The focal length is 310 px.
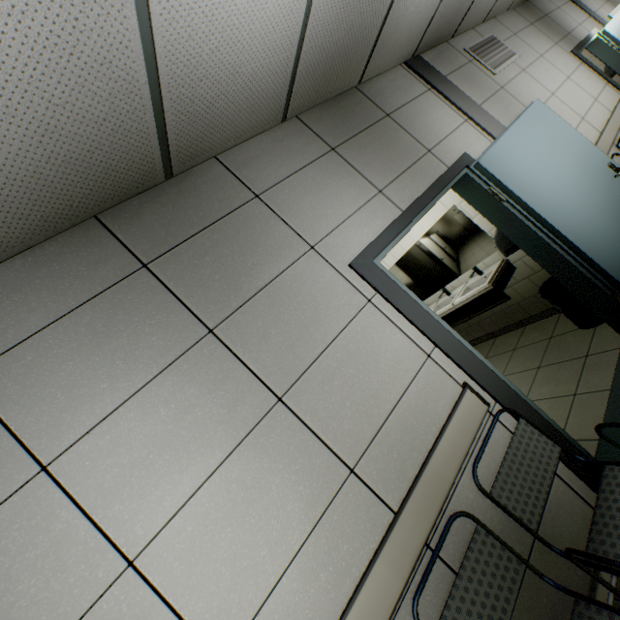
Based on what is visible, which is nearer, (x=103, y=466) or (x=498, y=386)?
(x=103, y=466)

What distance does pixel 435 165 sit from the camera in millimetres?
2664

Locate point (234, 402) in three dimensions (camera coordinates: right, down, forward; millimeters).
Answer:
(-356, 439, 1470)

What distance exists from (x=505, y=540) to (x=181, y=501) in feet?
5.24

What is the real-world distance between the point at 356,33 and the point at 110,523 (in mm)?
3142

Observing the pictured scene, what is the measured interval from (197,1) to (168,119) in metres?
0.48

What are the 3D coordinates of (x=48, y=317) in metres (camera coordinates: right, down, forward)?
(-1.17, 0.03, 1.39)

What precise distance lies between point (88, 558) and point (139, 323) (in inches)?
36.0

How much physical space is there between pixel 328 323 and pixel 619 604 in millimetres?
2028

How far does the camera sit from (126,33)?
44.6 inches

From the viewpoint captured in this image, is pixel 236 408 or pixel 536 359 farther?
pixel 536 359

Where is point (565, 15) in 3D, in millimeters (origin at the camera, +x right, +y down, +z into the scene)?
(4535, -5224, 5508)

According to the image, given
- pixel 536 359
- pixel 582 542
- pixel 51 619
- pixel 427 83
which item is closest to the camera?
pixel 51 619

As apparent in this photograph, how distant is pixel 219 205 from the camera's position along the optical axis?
1879mm

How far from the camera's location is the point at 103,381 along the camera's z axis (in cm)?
135

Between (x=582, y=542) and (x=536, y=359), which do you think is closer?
(x=582, y=542)

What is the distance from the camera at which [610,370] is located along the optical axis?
8.70 ft

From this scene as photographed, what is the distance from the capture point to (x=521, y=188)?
271 centimetres

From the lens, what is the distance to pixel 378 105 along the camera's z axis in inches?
109

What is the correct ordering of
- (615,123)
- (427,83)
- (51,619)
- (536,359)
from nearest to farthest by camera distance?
(51,619) → (427,83) → (536,359) → (615,123)

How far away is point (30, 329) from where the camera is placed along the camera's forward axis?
4.43 ft

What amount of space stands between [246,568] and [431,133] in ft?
11.1

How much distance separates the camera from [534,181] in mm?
2777
